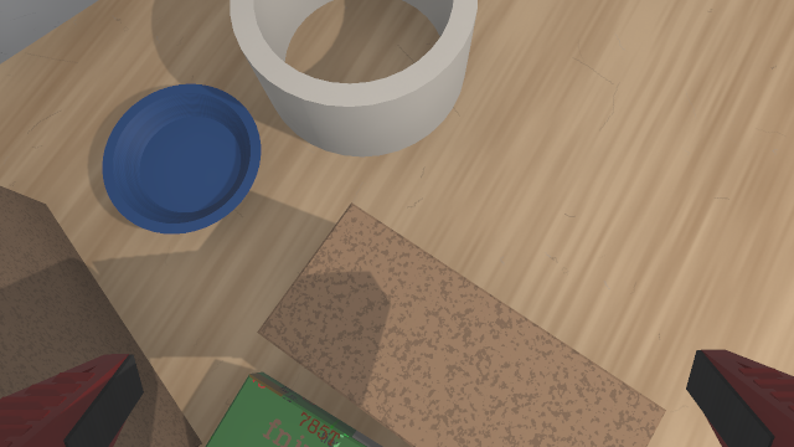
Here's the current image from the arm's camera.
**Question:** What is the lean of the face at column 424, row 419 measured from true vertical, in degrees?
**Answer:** Approx. 90°.

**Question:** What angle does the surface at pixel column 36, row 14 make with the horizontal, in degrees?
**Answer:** Approx. 90°.

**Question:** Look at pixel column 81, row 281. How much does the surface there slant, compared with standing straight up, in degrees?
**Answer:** Approx. 0°.

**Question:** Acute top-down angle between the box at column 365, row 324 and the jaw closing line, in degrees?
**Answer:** Approx. 35°.

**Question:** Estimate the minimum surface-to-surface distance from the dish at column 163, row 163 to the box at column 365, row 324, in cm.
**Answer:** Approx. 4.8 cm.

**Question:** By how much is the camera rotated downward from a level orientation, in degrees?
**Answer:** Approx. 76°.

